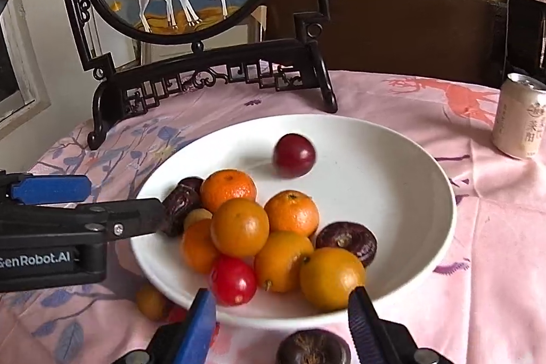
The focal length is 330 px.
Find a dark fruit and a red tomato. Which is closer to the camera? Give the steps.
Dark fruit: pixel (313, 361), depth: about 16.0 cm
Red tomato: pixel (233, 277), depth: about 18.9 cm
Compare the depths: 16.0 < 18.9
Answer: dark fruit
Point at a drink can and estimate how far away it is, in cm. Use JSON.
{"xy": [523, 99], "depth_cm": 27.1}
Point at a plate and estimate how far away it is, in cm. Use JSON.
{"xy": [375, 178], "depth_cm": 29.6}
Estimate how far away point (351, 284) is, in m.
0.171
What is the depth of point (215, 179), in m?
0.255
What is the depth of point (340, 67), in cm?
107.9
